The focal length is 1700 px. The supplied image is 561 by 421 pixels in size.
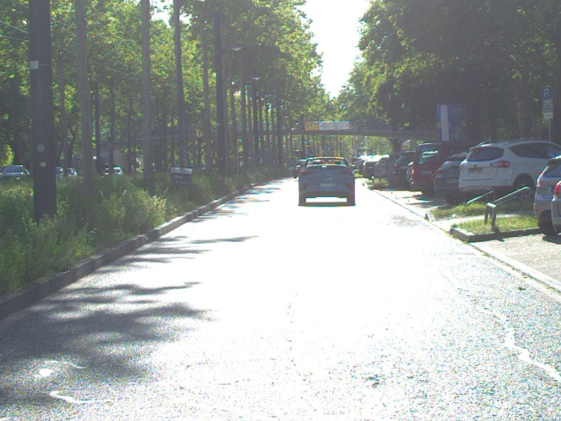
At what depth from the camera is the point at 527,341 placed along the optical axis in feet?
45.7

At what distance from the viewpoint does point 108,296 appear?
60.7 feet

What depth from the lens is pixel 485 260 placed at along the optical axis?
80.5 ft

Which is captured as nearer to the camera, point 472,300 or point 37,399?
point 37,399

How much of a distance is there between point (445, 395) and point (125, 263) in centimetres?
1371

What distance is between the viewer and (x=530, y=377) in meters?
11.8

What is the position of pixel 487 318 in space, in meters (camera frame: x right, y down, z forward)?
(1.93, 1.00, 15.94)

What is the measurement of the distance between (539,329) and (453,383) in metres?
3.63

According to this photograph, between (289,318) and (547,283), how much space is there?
5214 millimetres

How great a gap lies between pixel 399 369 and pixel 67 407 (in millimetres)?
2853

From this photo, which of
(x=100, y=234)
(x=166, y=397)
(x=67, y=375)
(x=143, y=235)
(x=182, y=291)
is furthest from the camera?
(x=143, y=235)

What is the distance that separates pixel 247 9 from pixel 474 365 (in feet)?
222

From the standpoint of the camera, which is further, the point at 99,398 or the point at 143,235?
the point at 143,235

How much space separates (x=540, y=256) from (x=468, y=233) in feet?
23.6

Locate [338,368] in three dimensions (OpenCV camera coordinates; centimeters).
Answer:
(42, 112, 1220)

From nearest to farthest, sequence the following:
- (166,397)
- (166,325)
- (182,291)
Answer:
1. (166,397)
2. (166,325)
3. (182,291)

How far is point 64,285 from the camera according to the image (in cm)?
1857

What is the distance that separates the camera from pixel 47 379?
1171cm

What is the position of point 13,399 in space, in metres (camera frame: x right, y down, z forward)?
(-1.68, 1.18, 10.79)

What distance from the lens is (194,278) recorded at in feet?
69.3

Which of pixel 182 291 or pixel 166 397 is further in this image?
pixel 182 291

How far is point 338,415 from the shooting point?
32.9 ft

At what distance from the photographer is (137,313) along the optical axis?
16.5 meters
